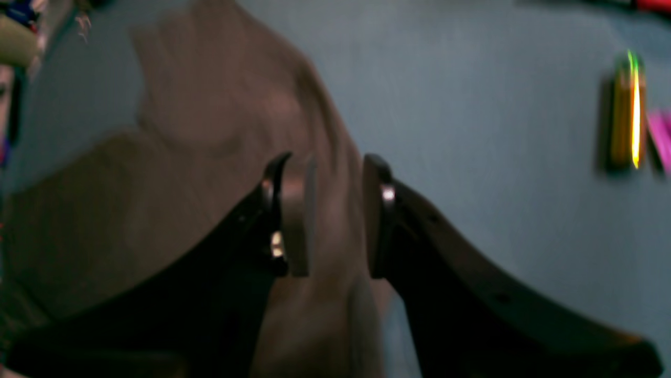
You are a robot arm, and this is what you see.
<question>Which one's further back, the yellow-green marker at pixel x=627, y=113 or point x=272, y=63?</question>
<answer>Point x=272, y=63 is deeper.</answer>
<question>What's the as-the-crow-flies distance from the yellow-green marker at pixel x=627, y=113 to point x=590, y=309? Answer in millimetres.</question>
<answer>Close to 102mm.</answer>
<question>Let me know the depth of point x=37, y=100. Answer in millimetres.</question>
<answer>Approximately 436mm.</answer>
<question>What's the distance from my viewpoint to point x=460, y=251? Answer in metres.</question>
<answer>The camera is 0.067m from point x=460, y=251.</answer>
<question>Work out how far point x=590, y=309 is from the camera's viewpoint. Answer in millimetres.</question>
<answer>142mm.</answer>
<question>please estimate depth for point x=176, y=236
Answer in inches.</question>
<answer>The depth is 10.4in.</answer>
